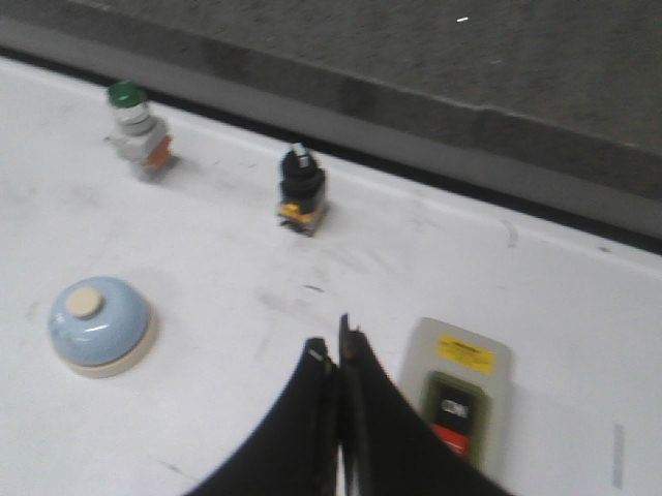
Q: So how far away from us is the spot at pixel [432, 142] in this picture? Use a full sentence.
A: The spot at pixel [432, 142] has a depth from the camera of 402 mm.
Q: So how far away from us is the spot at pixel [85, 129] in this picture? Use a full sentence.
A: The spot at pixel [85, 129] has a depth from the camera of 456 mm.
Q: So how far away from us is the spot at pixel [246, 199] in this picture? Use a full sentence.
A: The spot at pixel [246, 199] has a depth from the camera of 411 mm.
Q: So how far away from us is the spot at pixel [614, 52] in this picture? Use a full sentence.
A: The spot at pixel [614, 52] has a depth from the camera of 394 mm.
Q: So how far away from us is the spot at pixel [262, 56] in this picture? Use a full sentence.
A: The spot at pixel [262, 56] has a depth from the camera of 383 mm.
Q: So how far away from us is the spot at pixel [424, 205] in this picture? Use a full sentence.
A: The spot at pixel [424, 205] has a depth from the camera of 415 mm.
